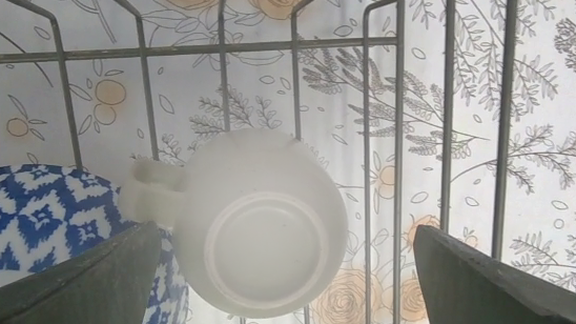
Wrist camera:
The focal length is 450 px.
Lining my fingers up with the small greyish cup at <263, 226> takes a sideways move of 0.2 in left.
